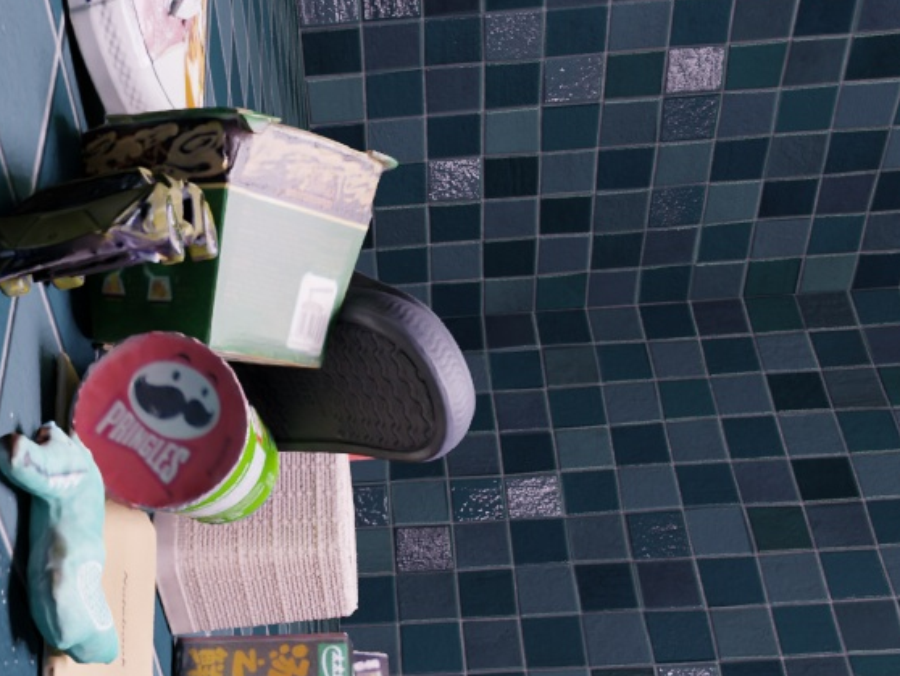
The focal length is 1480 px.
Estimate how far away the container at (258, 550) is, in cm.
86.6
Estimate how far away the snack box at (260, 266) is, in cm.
68.8
